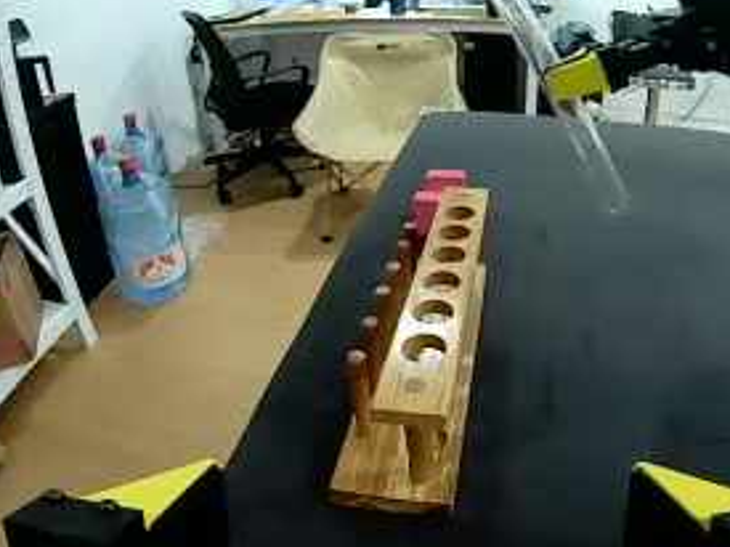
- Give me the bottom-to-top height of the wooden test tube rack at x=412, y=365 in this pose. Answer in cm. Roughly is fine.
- It's 9 cm tall.
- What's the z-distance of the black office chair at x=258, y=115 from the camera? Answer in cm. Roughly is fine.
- I'd say 214 cm.
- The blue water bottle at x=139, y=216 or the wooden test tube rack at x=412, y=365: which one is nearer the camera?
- Closer: the wooden test tube rack
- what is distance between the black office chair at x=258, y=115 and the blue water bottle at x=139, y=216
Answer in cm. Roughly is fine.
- ~74 cm
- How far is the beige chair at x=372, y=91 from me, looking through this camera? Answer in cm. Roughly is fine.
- About 203 cm.
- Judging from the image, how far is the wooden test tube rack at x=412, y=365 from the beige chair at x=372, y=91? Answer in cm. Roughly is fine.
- 191 cm
